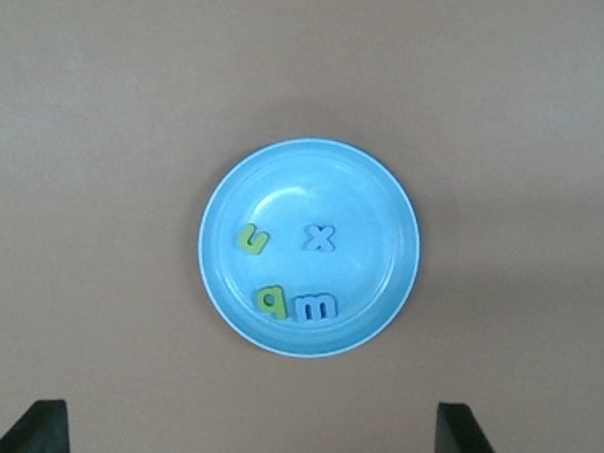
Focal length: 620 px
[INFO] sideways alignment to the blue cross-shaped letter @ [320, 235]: Right by 3.7 centimeters.
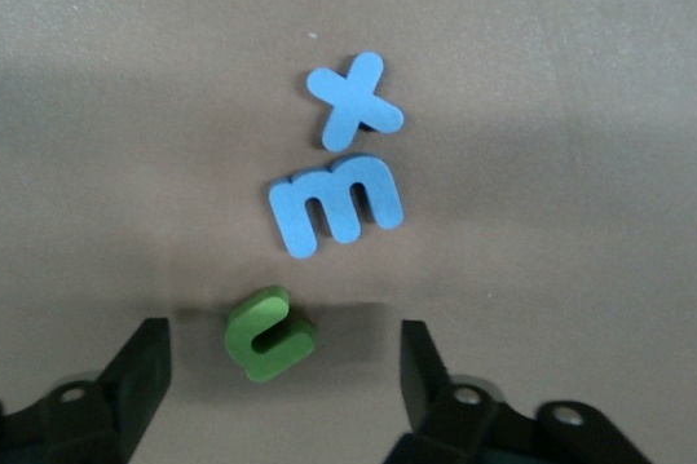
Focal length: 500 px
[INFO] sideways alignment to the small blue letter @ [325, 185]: Right by 1.3 centimeters.
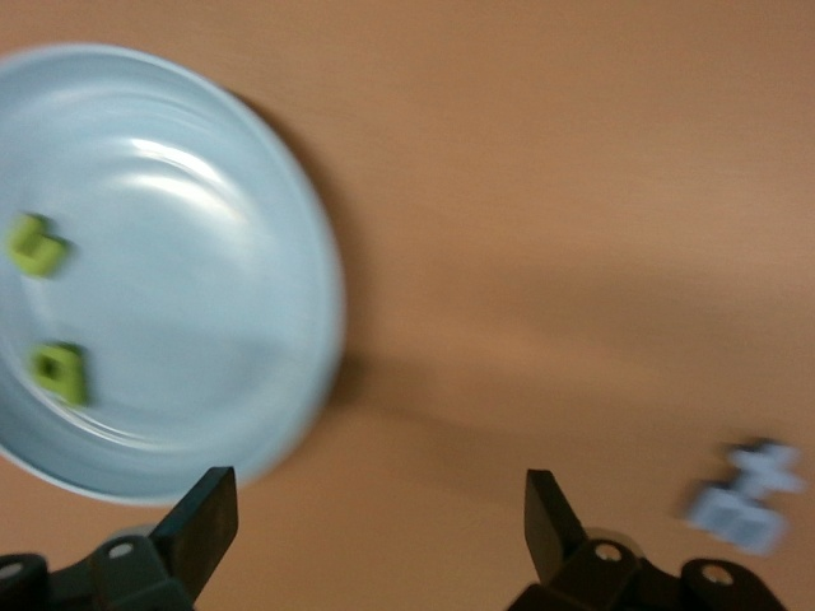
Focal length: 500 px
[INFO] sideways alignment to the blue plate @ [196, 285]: Left by 9.0 centimeters.
